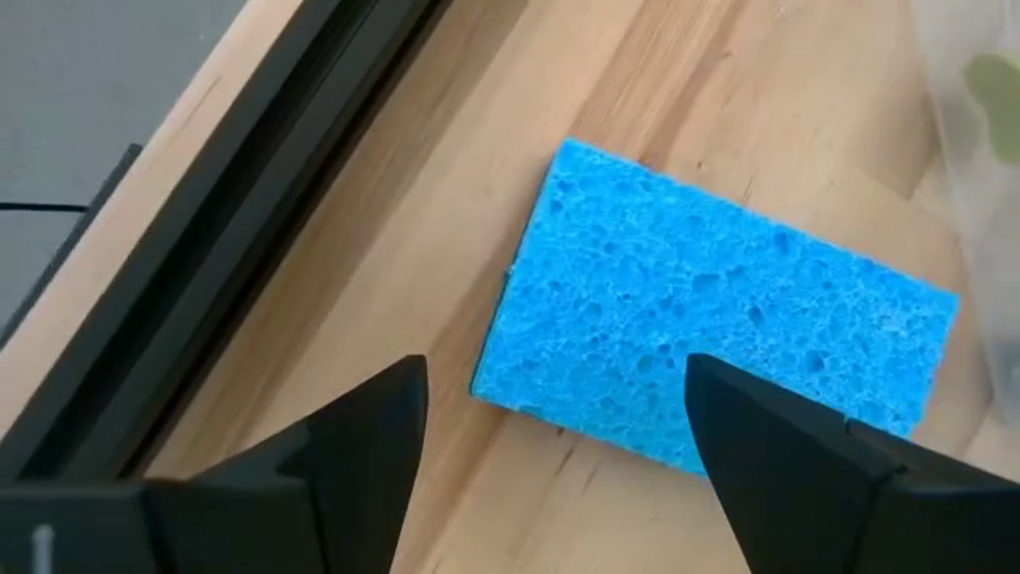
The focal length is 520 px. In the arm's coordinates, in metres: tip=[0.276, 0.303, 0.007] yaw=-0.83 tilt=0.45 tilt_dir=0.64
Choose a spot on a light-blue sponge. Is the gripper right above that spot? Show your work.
Light-blue sponge: at (657, 276)
Going straight down, the gripper lands at: (559, 380)
Gap right in the picture ≈ 0.022 m
Gap up in the picture ≈ 0.023 m
Picture right, in the arm's axes = (cos(yaw), sin(yaw)) = (cos(-0.83), sin(-0.83)) = (0.675, -0.738)
Picture up, in the arm's axes = (-sin(yaw), cos(yaw)) = (0.738, 0.675)
Move = gap right × picture right + gap up × picture up = 0.022 × (0.675, -0.738) + 0.023 × (0.738, 0.675) = (0.032, -0.001) m
New position = tip + move = (0.276, 0.303) + (0.032, -0.001) = (0.308, 0.302) m
Length of the move = √(0.032² + (-0.001)²) = 0.032 m
Lined up (within 0.02 m)? 0.032 ≥ 0.02, so no
